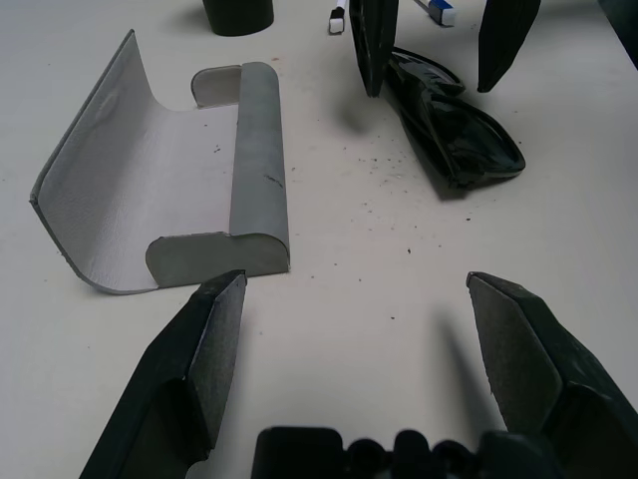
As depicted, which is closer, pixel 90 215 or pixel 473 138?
pixel 90 215

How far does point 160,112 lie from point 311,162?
119 millimetres

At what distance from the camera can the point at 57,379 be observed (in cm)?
13.9

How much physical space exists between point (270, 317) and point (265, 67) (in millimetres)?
164

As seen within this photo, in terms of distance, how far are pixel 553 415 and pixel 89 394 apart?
14.1 centimetres

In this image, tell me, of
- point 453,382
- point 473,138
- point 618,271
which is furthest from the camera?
point 473,138

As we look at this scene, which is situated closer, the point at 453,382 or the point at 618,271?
the point at 453,382

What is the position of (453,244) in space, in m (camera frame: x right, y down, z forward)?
(0.055, 0.001, 0.162)

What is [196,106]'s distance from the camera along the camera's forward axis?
0.862 feet

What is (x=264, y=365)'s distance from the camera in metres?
0.14

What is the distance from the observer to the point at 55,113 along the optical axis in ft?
0.91

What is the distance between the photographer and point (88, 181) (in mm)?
162

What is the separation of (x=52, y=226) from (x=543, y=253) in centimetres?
18.4

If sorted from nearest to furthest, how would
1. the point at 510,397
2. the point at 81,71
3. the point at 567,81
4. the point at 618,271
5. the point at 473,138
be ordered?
the point at 510,397
the point at 618,271
the point at 473,138
the point at 567,81
the point at 81,71

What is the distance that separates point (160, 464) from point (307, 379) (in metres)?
0.07

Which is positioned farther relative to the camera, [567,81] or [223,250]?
[567,81]

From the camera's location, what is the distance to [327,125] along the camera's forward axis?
0.23 meters

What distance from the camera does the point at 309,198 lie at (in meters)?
0.19

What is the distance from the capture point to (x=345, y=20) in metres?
0.34

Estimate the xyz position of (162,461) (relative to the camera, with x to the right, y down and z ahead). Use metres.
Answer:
(-0.030, 0.041, 0.072)

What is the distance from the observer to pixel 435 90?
211 millimetres

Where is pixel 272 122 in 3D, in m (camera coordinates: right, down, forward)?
(-0.026, -0.063, 0.204)

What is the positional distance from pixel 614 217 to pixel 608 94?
0.11 m
